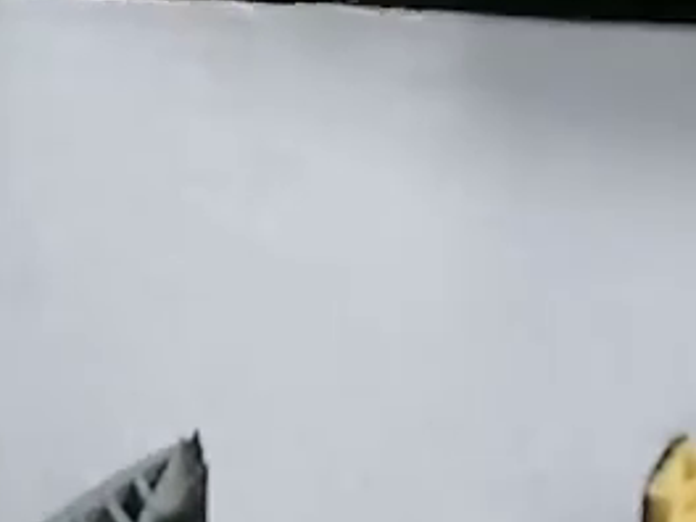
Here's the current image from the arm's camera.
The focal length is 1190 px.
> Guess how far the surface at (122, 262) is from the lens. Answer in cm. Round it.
43 cm
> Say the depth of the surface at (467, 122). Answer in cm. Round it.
46 cm
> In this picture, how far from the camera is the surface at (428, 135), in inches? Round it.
18 in
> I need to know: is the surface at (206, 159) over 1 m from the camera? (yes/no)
no
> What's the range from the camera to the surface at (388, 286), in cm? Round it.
42 cm
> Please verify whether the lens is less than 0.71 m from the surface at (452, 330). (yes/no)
yes
